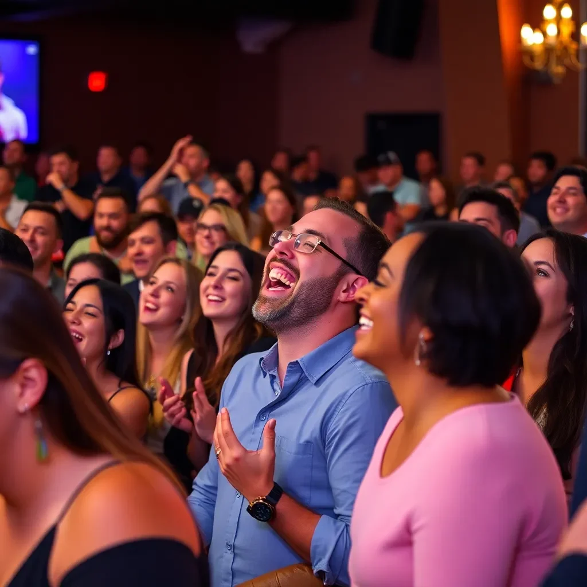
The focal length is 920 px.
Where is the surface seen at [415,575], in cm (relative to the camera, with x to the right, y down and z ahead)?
(17, 39, 127)

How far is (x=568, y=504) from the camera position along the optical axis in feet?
7.00

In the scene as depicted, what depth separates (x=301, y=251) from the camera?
219 centimetres

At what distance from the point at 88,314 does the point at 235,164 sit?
9274 millimetres

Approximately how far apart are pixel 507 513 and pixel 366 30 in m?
10.6

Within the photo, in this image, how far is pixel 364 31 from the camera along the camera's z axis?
37.0 ft

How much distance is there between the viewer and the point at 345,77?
11.6 meters

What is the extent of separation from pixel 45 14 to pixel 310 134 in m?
3.74

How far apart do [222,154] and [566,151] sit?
14.7ft

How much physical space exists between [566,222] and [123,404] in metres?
2.63

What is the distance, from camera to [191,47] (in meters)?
12.0

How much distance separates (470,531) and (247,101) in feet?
38.0

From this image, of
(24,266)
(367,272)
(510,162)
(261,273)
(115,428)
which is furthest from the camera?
(510,162)

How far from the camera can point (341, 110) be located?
38.4 ft

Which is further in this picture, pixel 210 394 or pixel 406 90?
pixel 406 90

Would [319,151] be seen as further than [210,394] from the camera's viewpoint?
Yes

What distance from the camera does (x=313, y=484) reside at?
1.94m

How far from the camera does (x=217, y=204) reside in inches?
202

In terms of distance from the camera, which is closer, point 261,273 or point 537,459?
point 537,459

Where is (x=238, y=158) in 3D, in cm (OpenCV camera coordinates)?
(-74, -182, 1244)

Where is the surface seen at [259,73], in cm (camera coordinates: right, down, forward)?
(-46, -295, 1239)

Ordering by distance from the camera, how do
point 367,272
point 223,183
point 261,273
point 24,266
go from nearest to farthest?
1. point 367,272
2. point 24,266
3. point 261,273
4. point 223,183

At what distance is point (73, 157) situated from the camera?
755 cm
